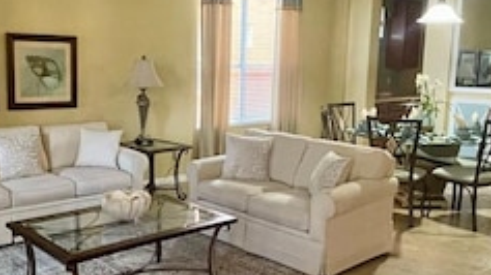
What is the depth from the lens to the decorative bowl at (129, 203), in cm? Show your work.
Edges: (100, 205), (151, 205)
Real size across the view ≈ 32.3 cm
Apparent size = 151 − 100 = 51 px
Focal length ≈ 550 px
Distance = focal length × real size / apparent size = 550 × 32.3 / 51 = 348.3 cm
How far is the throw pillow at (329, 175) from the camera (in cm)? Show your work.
Edges: (338, 153), (312, 196)
Real size across the view ≈ 34.9 cm
Apparent size = √((338 − 312)² + (196 − 153)²) = 50 px
Distance = focal length × real size / apparent size = 550 × 34.9 / 50 = 383.9 cm
